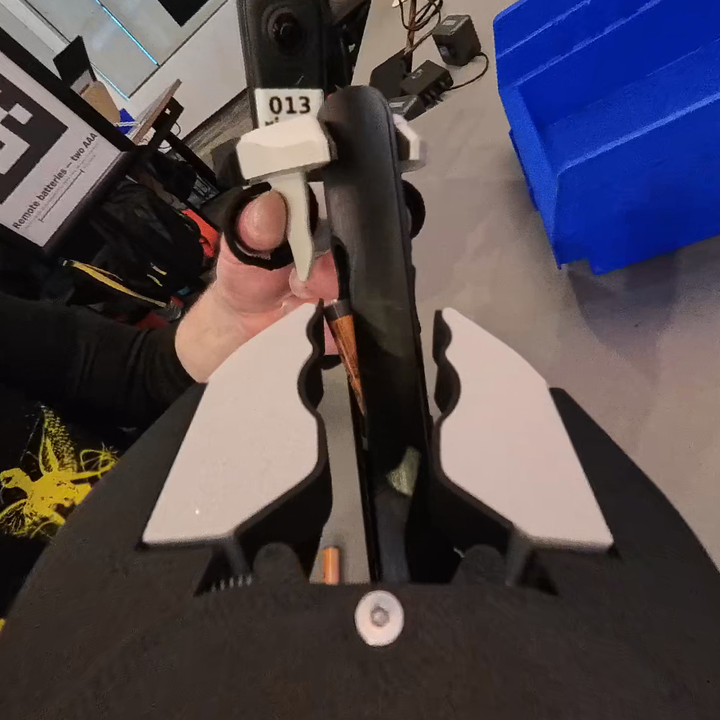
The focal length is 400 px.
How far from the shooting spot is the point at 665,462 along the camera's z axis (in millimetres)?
189

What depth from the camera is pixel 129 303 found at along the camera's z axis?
1.640 metres

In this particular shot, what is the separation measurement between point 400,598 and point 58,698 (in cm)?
4.0

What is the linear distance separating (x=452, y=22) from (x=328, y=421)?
2.387ft

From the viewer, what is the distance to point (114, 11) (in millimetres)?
4144

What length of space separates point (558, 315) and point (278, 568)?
25.2 cm

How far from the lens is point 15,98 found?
56.6cm

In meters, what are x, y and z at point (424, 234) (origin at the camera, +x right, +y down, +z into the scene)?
(0.065, -0.124, 0.380)

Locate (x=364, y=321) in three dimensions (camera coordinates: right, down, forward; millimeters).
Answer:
(2, -13, 128)

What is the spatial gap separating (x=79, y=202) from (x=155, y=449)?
0.748 metres

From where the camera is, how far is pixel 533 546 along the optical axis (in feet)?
0.204

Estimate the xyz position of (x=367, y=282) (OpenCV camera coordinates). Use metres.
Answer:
(0.003, -0.025, 0.125)

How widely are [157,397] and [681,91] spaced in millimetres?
527

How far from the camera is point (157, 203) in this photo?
60.30 inches

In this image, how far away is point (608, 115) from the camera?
311mm

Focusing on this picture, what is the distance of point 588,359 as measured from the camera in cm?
23.3

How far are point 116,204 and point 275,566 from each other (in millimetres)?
1731

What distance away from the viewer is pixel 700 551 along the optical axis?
6.0cm
